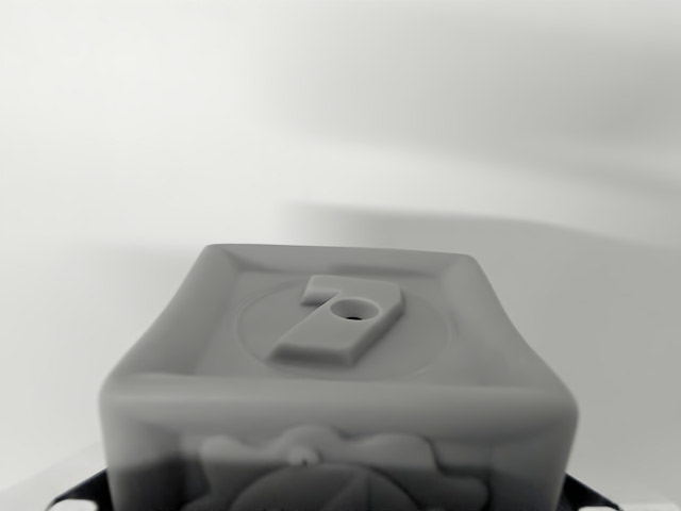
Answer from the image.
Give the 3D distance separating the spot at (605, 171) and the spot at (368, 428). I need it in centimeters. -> 11.4
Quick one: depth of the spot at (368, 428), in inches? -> 2.7
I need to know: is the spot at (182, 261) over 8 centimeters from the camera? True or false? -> true
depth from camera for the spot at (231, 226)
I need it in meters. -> 0.152
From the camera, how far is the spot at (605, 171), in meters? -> 0.148
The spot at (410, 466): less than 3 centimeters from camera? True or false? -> false
